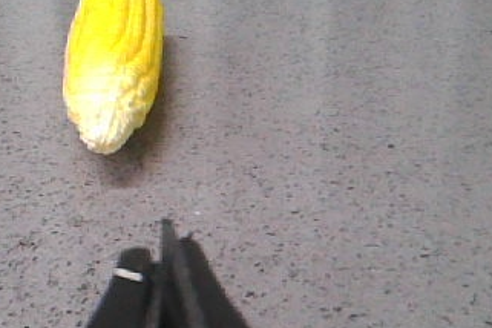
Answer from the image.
Question: I need to know whether the corn near x=114, y=59 is less than 400 mm from the hand's fingertips. Write 1 for yes and 0 for no.
Answer: 1

